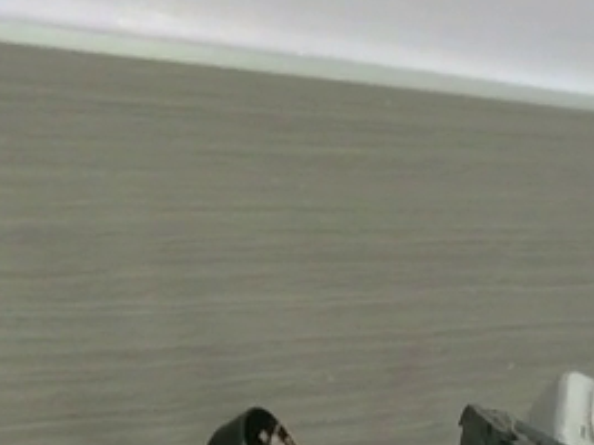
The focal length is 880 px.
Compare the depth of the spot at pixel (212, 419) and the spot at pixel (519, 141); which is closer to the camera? spot at pixel (212, 419)
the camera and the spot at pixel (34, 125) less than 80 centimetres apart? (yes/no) yes
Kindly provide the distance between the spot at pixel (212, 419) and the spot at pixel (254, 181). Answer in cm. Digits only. 19.4
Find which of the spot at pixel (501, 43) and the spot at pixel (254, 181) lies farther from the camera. spot at pixel (501, 43)
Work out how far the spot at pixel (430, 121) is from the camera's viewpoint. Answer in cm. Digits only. 76.8
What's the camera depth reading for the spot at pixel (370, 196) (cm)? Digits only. 67.7
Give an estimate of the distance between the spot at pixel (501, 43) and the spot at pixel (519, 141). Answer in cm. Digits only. 9.3
